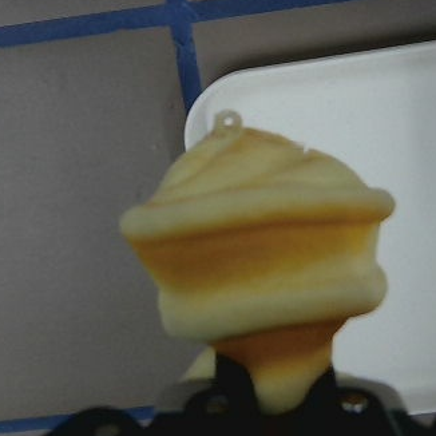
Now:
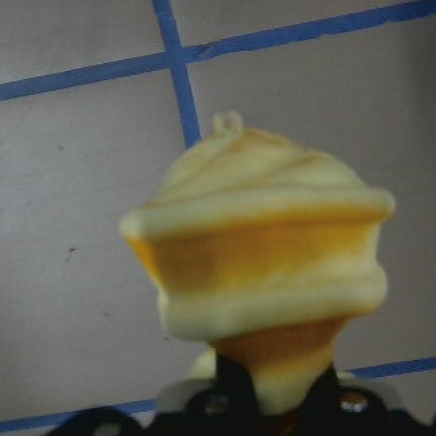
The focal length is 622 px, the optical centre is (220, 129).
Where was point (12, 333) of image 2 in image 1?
out of view
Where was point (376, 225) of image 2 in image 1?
moved
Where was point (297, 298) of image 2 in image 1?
moved
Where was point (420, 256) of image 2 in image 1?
[27, 311]
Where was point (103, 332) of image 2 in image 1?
out of view
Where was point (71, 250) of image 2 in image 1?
out of view
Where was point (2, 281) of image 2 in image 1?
out of view
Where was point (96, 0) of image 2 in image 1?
out of view
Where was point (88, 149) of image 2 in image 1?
out of view
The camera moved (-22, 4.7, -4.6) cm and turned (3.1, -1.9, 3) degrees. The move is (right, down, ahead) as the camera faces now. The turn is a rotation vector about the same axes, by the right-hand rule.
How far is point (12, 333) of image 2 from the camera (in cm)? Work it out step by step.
In image 1: out of view, so can't triangulate
Depth ~ 42.4 cm
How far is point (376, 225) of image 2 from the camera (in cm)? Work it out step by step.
In image 1: it moved, so can't triangulate
Depth ~ 13.4 cm
